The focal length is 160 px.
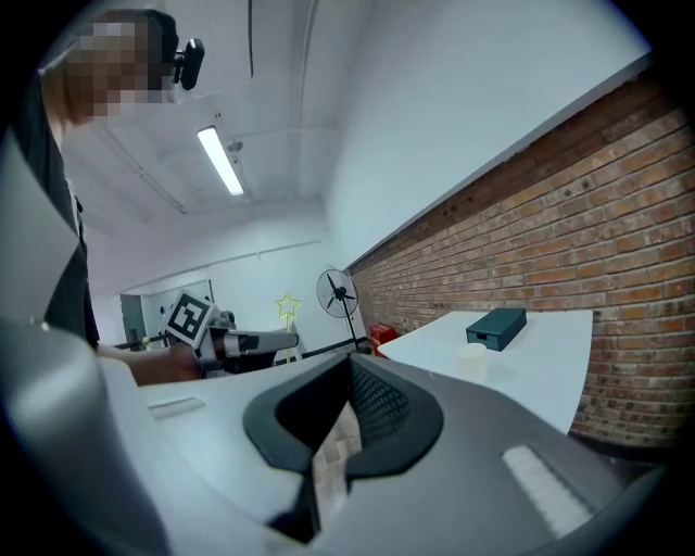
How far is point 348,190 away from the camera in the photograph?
1844mm

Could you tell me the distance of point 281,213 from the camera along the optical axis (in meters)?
2.96

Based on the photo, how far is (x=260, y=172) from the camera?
2.14 metres

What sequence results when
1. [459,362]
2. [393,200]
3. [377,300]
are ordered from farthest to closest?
[377,300] > [393,200] > [459,362]

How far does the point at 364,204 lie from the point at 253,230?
2.32m

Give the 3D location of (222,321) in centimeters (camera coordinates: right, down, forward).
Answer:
(-18.4, 6.8, 19.6)

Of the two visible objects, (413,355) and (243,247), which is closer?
(413,355)

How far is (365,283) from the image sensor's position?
241.7 centimetres

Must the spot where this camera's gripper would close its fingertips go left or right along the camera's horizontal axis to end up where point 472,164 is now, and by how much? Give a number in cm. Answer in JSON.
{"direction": "right", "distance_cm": 53.3}

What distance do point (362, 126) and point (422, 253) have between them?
1.25 meters

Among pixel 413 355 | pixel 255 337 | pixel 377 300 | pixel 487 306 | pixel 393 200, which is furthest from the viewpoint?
pixel 377 300

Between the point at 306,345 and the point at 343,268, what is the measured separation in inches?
60.12

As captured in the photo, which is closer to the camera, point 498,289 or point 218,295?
point 498,289

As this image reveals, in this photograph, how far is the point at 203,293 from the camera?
245.0cm

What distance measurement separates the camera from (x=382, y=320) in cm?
211.8

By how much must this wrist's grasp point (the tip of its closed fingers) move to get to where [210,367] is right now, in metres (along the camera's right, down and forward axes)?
(-0.176, 0.069, 0.052)

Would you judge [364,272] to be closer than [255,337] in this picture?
No

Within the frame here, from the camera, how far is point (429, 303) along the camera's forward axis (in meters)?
1.20

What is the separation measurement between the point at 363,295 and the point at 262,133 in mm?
2647

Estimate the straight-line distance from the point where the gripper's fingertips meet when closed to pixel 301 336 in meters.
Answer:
2.96

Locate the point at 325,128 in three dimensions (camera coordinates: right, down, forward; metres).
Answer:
(-0.305, -1.808, 1.621)

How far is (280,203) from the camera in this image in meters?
2.98

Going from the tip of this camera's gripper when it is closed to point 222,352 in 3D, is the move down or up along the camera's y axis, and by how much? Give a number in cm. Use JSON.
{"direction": "down", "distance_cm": 5.4}

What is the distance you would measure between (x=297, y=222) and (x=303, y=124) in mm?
1743

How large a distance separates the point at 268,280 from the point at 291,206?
1509 mm

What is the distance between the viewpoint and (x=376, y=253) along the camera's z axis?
1.88m

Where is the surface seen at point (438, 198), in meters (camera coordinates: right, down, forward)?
(0.469, -0.406, 0.764)
